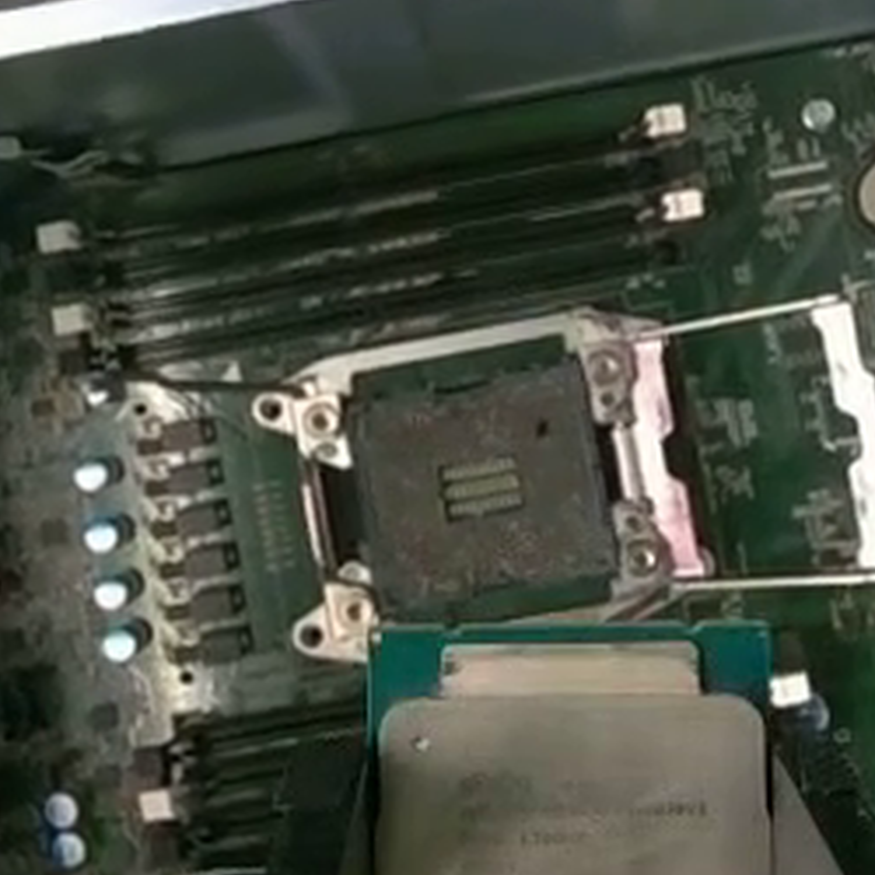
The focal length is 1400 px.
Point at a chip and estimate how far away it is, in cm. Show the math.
Position in the image: (481, 477)
Edges: (361, 521), (602, 477)
Span in the image = sqrt((602 - 361)^2 + (521 - 477)^2) = 245 px
Real span ≈ 5.9 cm
Depth = focal length * real span / span in the image = 1400 * 5.9 / 245 = 33.7 cm
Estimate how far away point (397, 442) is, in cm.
33.8
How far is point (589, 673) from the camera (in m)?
0.158
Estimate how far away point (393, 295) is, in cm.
34.2
